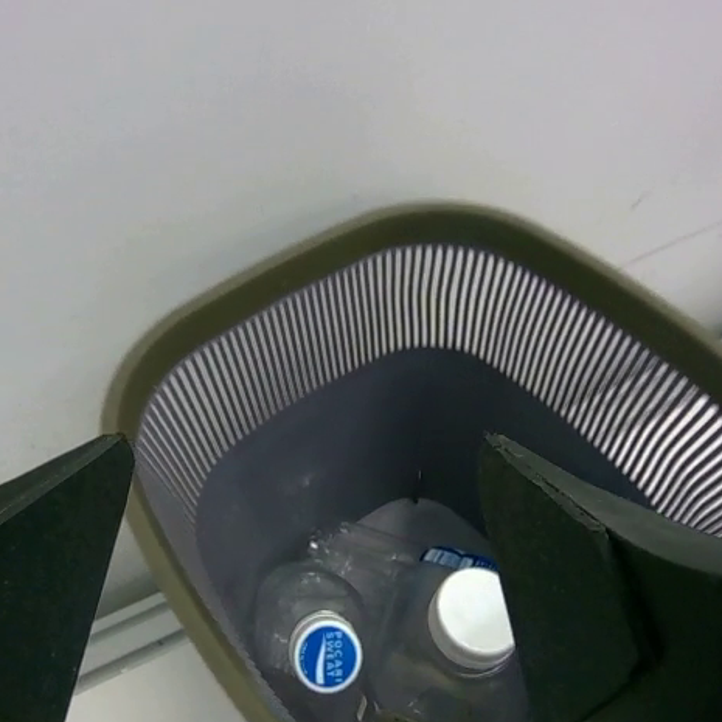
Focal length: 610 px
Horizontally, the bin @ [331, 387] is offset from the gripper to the right.
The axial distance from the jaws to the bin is 17 centimetres.
